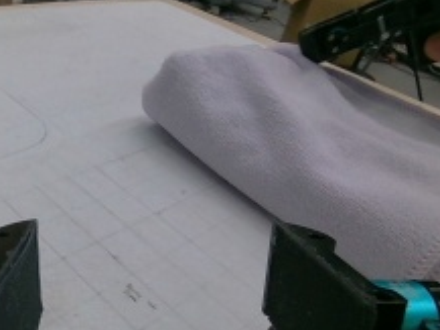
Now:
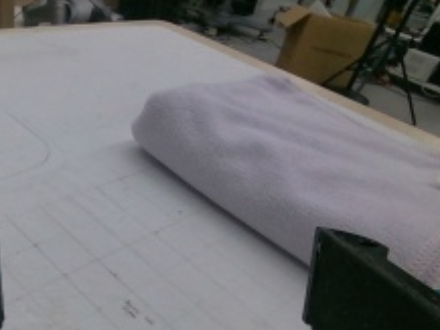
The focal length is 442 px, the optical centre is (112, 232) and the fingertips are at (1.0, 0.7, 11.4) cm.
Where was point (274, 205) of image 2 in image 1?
[286, 181]
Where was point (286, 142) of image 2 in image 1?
[303, 113]
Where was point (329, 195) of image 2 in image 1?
[344, 171]
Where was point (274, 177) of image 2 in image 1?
[288, 150]
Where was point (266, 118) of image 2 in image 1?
[283, 86]
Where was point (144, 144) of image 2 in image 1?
[154, 113]
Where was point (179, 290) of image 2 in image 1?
[183, 272]
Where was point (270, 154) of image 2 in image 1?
[286, 126]
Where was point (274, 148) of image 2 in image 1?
[290, 119]
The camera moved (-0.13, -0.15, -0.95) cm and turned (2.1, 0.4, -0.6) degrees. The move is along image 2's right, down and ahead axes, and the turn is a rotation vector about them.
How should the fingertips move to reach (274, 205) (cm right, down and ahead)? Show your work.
Match in image 1: (286, 181)
Lens distortion: small
Corrected for the turn = (286, 181) rotated by (-2.1, -0.4, 0.6) degrees = (282, 199)
Shift in x = 282 − 274 = 8 px, too small to triangulate
Depth ≈ 23.2 cm
Right of the camera = (x − centre x) × depth ÷ focal length = (274 − 112) × 23.2 ÷ 442 = 8.5 cm
Down from the camera = (y − centre y) × depth ÷ focal length = (205 − 232) × 23.2 ÷ 442 = -1.4 cm
From the fingertips = (right, down, depth) − fingertips = (8.5, -1.4, 23.2) − (1.0, 0.7, 11.4) = (7.5, -2.1, 11.8) cm
If I closed now, would that point be between the fingertips? no
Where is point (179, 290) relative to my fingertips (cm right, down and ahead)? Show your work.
Match in image 1: (183, 272)
Lens distortion: small
Corrected for the turn = (183, 272) rotated by (-2.1, -0.4, 0.6) degrees = (180, 289)
Shift in x = 180 − 179 = 1 px, too small to triangulate
Depth ≈ 20.6 cm
Right of the camera = (x − centre x) × depth ÷ focal length = (179 − 112) × 20.6 ÷ 442 = 3.1 cm
Down from the camera = (y − centre y) × depth ÷ focal length = (290 − 232) × 20.6 ÷ 442 = 2.7 cm
From the fingertips = (right, down, depth) − fingertips = (3.1, 2.7, 20.6) − (1.0, 0.7, 11.4) = (2.1, 2.0, 9.2) cm
If I closed now, would that point be between the fingertips? no
